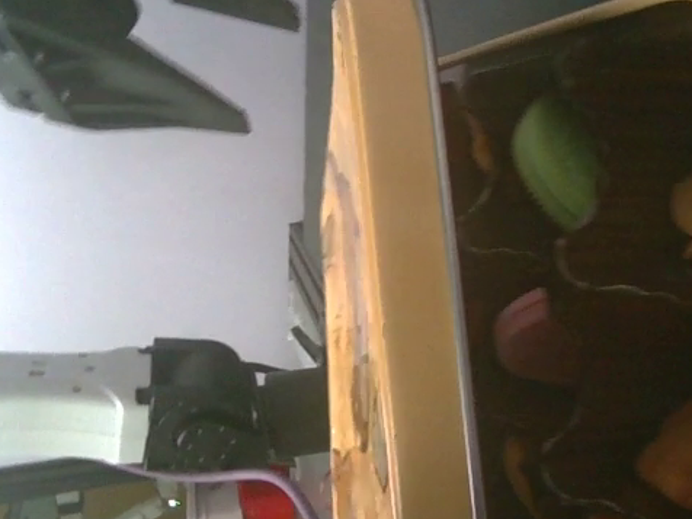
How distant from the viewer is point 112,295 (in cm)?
71.4

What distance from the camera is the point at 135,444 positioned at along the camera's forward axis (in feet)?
1.288

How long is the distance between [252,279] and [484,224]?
0.616 meters

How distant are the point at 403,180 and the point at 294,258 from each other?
0.635m

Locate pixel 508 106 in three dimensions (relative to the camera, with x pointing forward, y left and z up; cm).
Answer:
(14.9, -4.0, 3.7)

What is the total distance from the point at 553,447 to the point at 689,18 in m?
0.082

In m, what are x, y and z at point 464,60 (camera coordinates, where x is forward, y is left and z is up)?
(0.143, -0.028, 0.046)

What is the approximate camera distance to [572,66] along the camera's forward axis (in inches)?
4.28

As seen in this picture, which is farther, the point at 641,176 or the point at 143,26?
the point at 143,26

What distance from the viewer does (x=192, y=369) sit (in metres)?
0.420

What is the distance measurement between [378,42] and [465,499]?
0.062 metres

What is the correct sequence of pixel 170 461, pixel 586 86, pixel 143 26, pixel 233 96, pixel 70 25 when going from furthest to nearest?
pixel 233 96, pixel 143 26, pixel 170 461, pixel 70 25, pixel 586 86

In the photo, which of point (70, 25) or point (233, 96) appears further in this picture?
point (233, 96)

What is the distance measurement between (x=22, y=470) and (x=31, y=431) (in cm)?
44.9

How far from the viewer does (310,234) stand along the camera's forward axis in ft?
2.089

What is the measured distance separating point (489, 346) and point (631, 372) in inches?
1.64

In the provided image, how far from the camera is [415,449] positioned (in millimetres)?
77

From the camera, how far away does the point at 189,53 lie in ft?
2.123

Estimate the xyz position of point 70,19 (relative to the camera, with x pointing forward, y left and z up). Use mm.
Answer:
(223, 94, 83)

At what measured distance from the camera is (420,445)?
77 millimetres

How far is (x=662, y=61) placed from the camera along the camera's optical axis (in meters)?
0.109

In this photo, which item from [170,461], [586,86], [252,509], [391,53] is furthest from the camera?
[252,509]

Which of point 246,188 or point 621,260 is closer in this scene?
point 621,260
